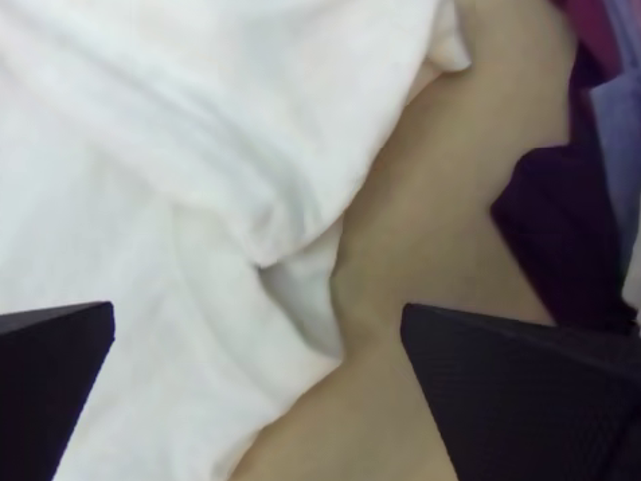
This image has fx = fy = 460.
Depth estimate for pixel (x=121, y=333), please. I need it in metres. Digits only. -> 0.180
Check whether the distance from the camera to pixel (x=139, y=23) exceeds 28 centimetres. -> No.
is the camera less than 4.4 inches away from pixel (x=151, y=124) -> No.
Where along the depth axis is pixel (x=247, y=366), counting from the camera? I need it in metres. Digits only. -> 0.178
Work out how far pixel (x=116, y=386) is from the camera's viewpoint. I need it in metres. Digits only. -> 0.180
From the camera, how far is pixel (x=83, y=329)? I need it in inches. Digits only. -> 3.4
